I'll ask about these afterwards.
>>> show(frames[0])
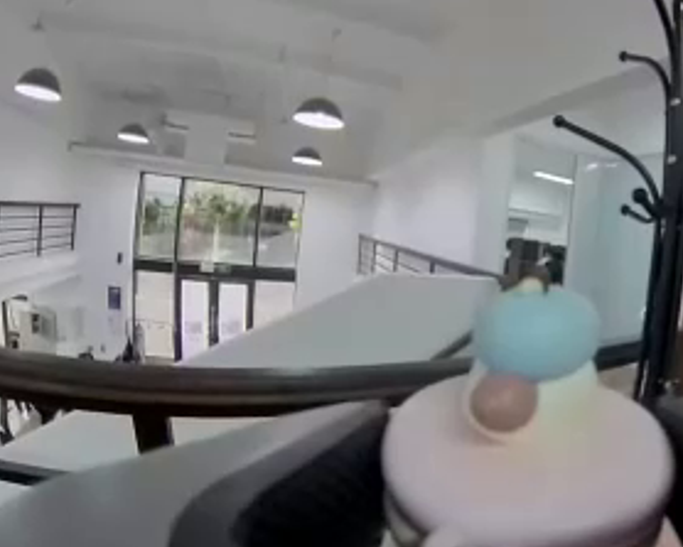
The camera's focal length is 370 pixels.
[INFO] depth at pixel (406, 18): 3.41 metres
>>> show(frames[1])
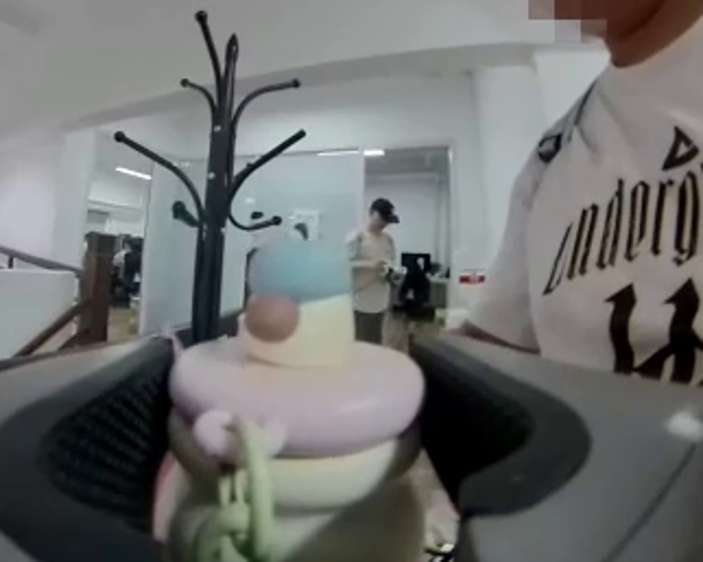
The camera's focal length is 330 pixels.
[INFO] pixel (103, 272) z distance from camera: 2.01 metres
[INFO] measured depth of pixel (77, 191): 2.38 metres
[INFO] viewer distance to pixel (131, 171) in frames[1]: 3.22 metres
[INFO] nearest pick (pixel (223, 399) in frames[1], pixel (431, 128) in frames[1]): pixel (223, 399) in frames[1]
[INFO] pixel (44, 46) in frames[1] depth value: 1.78 metres
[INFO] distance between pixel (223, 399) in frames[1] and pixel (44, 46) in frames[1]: 4.04 metres
